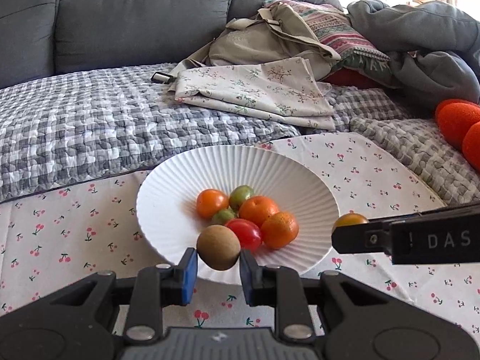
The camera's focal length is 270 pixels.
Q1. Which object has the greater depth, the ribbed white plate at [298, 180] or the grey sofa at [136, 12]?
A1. The grey sofa

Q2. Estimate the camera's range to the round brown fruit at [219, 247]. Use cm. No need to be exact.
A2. 15 cm

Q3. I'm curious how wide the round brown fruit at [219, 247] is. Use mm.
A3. 24 mm

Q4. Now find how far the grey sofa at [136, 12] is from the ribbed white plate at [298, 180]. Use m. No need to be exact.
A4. 0.73 m

